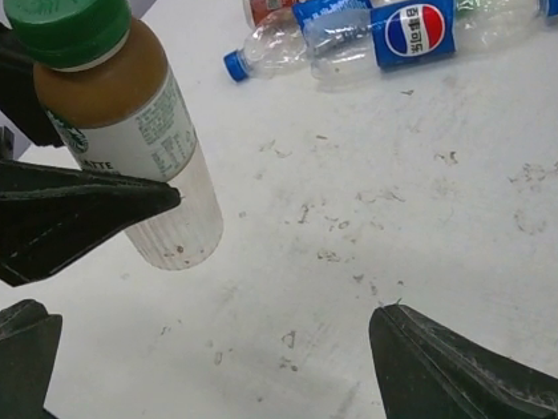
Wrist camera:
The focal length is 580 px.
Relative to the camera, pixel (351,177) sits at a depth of 529 millimeters.
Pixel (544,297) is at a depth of 408 millimeters.
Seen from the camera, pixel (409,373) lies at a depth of 121 millimeters.
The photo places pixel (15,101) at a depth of 262 millimeters.
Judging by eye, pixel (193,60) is 731 millimeters from the camera.
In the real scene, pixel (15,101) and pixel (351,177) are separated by 327 millimeters, point to point.
